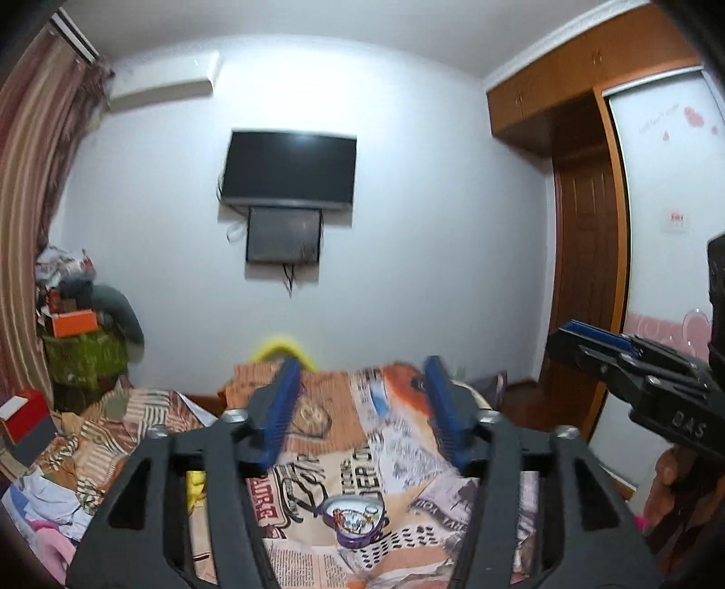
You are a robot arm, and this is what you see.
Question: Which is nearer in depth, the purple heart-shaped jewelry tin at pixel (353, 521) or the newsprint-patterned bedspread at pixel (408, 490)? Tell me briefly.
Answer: Closer: the purple heart-shaped jewelry tin

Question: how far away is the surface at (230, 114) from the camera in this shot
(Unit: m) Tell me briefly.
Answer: Roughly 1.30 metres.

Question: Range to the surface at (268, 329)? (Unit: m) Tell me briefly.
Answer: Somewhere near 1.51 metres.

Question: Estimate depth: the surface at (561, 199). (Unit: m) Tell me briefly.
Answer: Around 1.82 metres.

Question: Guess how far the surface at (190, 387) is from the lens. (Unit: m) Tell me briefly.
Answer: Around 1.41 metres.

